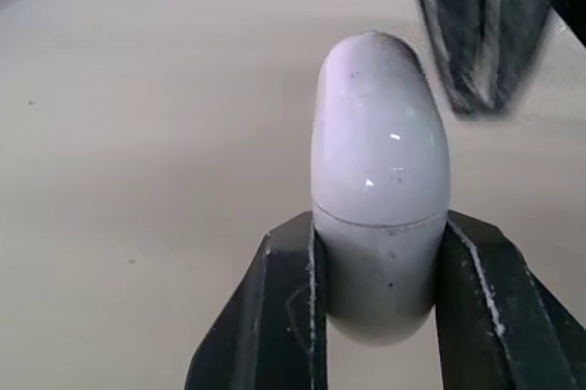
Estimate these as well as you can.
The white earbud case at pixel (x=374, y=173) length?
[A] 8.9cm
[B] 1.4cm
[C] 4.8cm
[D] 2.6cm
[C]
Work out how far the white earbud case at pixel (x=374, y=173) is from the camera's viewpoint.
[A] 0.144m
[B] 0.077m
[B]
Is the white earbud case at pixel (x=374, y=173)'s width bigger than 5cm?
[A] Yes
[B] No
[B]
